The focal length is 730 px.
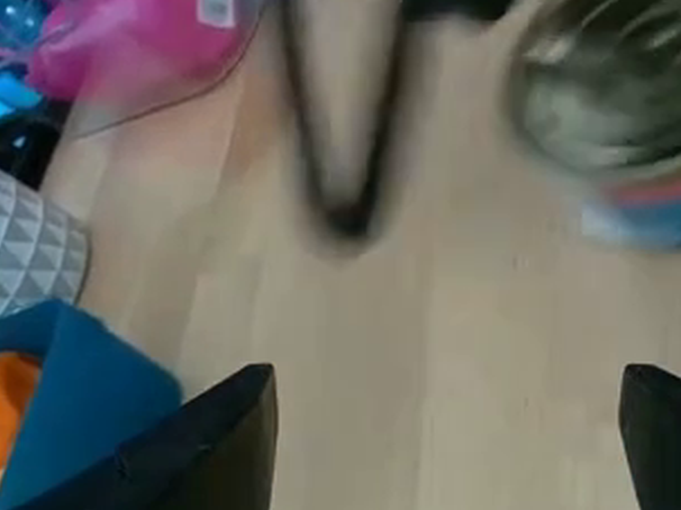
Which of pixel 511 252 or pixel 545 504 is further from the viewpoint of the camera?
pixel 511 252

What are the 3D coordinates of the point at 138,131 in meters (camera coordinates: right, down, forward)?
(-0.138, -0.084, 0.505)

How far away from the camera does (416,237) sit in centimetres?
29.1

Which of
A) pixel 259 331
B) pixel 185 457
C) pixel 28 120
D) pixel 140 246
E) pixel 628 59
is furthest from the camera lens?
pixel 28 120

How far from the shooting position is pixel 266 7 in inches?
18.65

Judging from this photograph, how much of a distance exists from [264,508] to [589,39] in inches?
6.05

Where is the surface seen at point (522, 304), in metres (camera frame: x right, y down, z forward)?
(0.062, 0.017, 0.243)

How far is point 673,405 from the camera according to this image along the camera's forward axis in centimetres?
8.8

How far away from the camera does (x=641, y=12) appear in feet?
0.61

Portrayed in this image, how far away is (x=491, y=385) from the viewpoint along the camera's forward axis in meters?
0.23

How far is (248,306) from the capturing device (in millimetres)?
335

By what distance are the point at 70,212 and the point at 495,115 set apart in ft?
1.07

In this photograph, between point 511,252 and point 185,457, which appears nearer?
point 185,457

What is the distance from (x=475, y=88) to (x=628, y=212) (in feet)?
0.46

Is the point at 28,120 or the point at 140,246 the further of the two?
the point at 28,120

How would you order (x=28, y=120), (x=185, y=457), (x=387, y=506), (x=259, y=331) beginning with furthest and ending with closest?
(x=28, y=120), (x=259, y=331), (x=387, y=506), (x=185, y=457)

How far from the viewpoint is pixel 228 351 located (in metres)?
0.33

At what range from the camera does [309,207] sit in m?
0.34

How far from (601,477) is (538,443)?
0.02m

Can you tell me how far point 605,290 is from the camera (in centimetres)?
22.6

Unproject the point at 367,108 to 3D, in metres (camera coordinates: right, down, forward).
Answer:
(0.014, -0.071, 0.358)

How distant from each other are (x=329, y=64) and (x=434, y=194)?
0.14 meters

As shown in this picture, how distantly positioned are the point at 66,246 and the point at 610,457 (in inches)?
13.83
